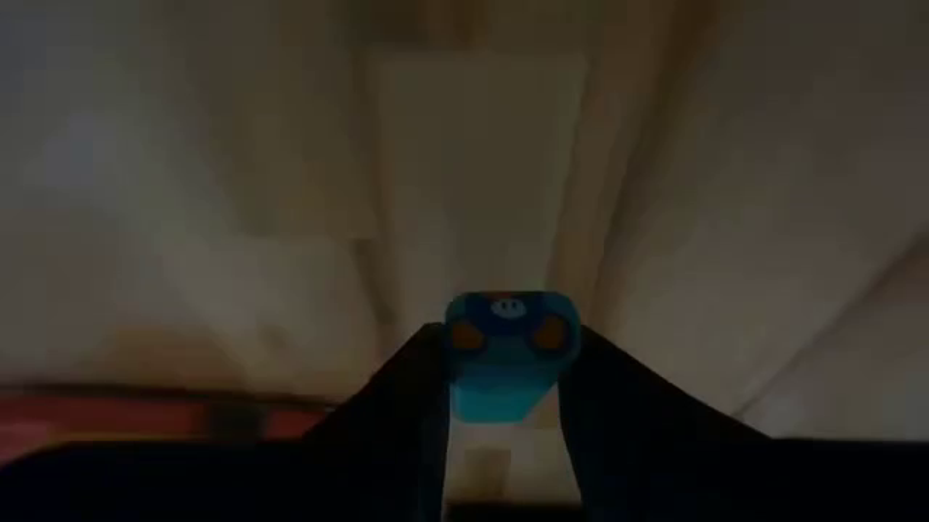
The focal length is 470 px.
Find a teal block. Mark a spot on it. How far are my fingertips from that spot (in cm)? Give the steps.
Where the fingertips would meet: at (511, 347), depth ≈ 11.0 cm
Teal block: at (508, 355), depth ≈ 8.2 cm
Ahead = object depth − fingertip depth = 8.2 − 11.0 = -2.8 cm
Right of the fingertips ≈ -0.3 cm
Down from the fingertips ≈ -0.3 cm
Distance = √(ahead² + right² + down²) = √((-2.8)² + (-0.3)² + (-0.3)²) = 2.8 cm
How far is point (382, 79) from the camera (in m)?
0.09
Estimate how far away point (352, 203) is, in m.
0.11
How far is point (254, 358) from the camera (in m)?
0.17
